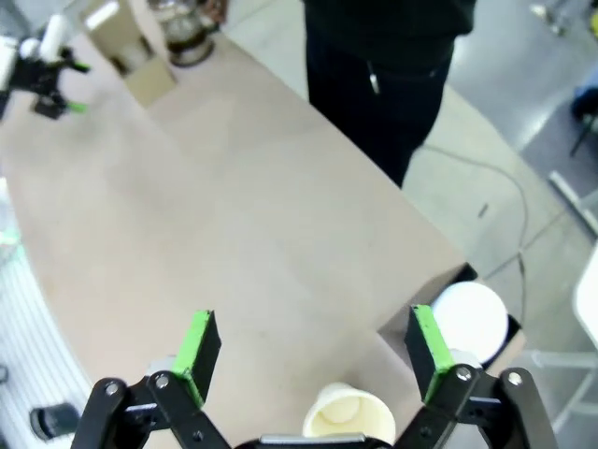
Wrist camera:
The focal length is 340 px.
Input: I want to know how far the spot at [206, 118] is from the cup near [345, 412]. Use a full sentence.
Output: In the real scene, the spot at [206, 118] and the cup near [345, 412] are separated by 53.7 centimeters, point to point.
Input: I want to know how far the spot at [141, 38] is from the spot at [345, 177]. Use a full sentence.
Output: In the real scene, the spot at [141, 38] and the spot at [345, 177] are separated by 48.1 centimeters, point to point.
Input: I want to know how far the spot at [396, 251] is from the spot at [197, 307]. Use a full sentence.
Output: In the real scene, the spot at [396, 251] and the spot at [197, 307] are separated by 31.2 centimeters, point to point.
Input: I want to know how far the spot at [292, 151] is from the spot at [544, 233]. Use a full sentence.
Output: In the real scene, the spot at [292, 151] and the spot at [544, 233] are separated by 149.3 centimeters, point to point.
Input: Is the cup near [345, 412] or the spot at [141, 38] the nearer one? Use a full sentence.
Output: Of the cup near [345, 412] and the spot at [141, 38], the shallower in depth is the cup near [345, 412].
Input: How far away does the spot at [206, 118] sit from the point where this was shot? Use a full sentence.
Output: The depth at the spot at [206, 118] is 58.2 centimeters.
